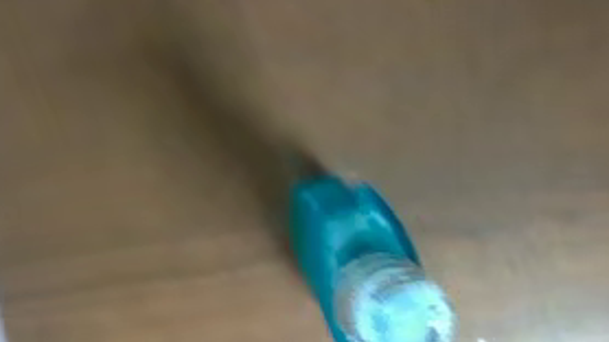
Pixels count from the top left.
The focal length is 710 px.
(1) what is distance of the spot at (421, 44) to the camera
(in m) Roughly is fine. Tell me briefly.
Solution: About 0.38m.
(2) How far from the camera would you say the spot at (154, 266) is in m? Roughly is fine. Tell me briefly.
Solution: About 0.38m.
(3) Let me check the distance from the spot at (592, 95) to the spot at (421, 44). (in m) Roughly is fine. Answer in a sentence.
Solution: I get 0.10m.
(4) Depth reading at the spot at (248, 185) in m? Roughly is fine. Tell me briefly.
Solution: 0.38m from the camera.
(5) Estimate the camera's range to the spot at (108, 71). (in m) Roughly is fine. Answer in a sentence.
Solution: That's 0.37m.
